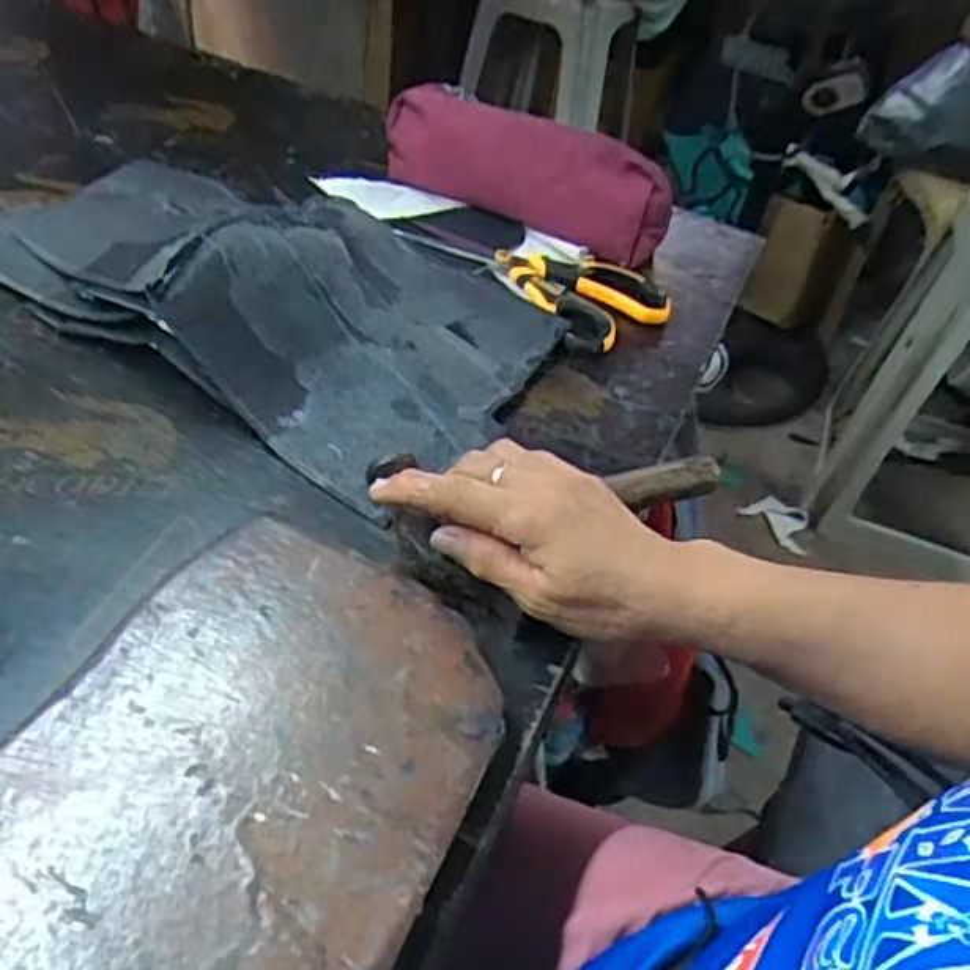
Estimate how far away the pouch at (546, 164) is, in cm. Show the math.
Opposite edges: (387, 116), (670, 223)
Actual size ≈ 23.0 cm
Size in pixels = √((670 − 387)² + (223 − 116)²) = 303 px
Focal length ≈ 910 px
Depth = focal length × actual size ÷ size in pixels = 910 × 23.0 ÷ 303 = 69.1 cm
